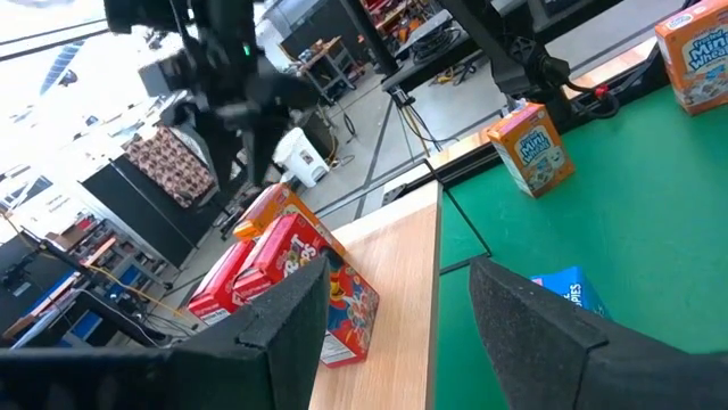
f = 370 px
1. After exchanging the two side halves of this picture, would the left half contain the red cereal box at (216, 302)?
no
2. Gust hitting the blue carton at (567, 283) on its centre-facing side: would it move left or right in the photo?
right
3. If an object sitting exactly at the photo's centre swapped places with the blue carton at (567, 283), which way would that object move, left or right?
right
